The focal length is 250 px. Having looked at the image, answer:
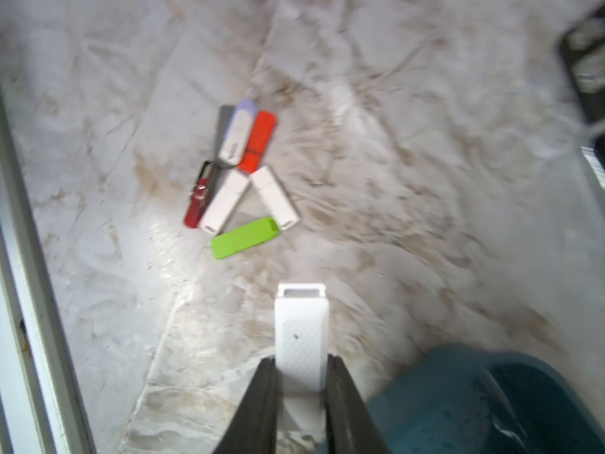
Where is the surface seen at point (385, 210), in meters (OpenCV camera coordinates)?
(0.077, -0.015, 0.235)

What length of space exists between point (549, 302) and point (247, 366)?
0.277 metres

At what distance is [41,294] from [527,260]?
42.8 centimetres

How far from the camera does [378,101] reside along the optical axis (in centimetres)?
24.6

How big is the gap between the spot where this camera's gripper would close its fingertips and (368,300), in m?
0.143

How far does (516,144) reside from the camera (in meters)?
0.248

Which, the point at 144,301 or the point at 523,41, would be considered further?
the point at 523,41

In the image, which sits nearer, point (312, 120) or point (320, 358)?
point (320, 358)

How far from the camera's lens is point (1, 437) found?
0.650 feet

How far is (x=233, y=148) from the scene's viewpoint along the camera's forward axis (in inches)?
8.59

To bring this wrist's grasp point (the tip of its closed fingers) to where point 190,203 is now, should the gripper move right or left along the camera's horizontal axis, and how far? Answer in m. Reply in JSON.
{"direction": "left", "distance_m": 0.093}

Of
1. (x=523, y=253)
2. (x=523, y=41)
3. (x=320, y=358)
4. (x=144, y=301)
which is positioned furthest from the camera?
(x=523, y=41)

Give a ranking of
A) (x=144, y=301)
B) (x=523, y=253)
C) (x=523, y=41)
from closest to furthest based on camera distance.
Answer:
(x=144, y=301) → (x=523, y=253) → (x=523, y=41)

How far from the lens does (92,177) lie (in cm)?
22.5

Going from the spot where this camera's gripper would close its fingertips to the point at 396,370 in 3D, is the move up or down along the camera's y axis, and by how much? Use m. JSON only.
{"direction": "down", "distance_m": 0.066}

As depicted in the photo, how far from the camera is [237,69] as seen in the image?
24.3cm

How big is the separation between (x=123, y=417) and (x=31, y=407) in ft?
0.235

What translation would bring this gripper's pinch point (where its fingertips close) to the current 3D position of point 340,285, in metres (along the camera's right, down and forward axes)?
(0.033, -0.001, 0.131)

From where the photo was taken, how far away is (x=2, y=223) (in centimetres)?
21.6

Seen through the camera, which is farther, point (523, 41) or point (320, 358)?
point (523, 41)

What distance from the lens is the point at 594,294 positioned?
23.6 centimetres

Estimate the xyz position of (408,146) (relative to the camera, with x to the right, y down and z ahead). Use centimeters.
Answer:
(10.1, -7.1, 24.2)

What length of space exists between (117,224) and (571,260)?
416 mm

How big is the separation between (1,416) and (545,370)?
15.61 inches

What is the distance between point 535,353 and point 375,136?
23.2 cm

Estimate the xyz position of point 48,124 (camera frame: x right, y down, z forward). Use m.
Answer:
(-0.229, -0.086, 0.229)

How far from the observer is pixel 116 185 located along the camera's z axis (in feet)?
0.740
